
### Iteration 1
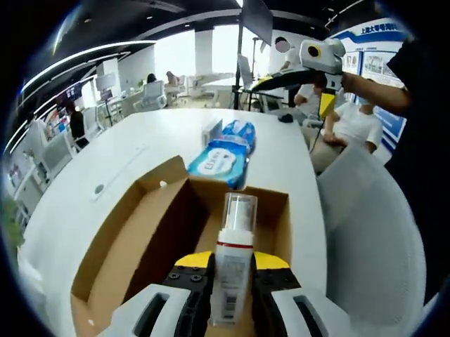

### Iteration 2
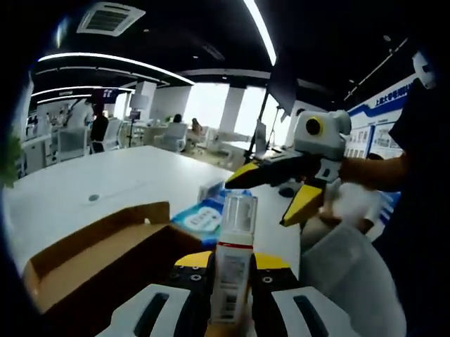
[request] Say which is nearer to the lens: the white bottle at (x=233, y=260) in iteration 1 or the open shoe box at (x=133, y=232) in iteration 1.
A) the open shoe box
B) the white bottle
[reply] B) the white bottle
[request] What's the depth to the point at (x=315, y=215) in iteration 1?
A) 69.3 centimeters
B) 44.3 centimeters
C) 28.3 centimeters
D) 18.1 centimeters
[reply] C) 28.3 centimeters
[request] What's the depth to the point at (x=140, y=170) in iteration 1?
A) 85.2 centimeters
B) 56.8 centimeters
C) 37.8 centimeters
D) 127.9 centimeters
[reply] C) 37.8 centimeters
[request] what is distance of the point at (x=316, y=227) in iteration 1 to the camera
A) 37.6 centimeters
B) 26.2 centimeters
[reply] B) 26.2 centimeters
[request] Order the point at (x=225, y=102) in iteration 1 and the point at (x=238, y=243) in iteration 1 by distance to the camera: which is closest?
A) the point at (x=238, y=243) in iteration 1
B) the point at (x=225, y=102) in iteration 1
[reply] A) the point at (x=238, y=243) in iteration 1
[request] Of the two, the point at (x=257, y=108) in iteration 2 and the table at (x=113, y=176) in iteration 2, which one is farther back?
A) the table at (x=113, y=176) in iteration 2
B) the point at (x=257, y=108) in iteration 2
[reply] B) the point at (x=257, y=108) in iteration 2
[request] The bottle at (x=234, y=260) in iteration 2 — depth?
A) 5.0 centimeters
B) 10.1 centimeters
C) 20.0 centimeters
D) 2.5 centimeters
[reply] B) 10.1 centimeters
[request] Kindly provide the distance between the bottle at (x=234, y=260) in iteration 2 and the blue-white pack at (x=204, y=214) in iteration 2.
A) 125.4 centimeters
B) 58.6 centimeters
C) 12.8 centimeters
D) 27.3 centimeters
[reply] D) 27.3 centimeters
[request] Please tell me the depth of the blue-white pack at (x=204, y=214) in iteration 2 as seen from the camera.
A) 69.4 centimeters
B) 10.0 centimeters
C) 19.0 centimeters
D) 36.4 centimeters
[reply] D) 36.4 centimeters
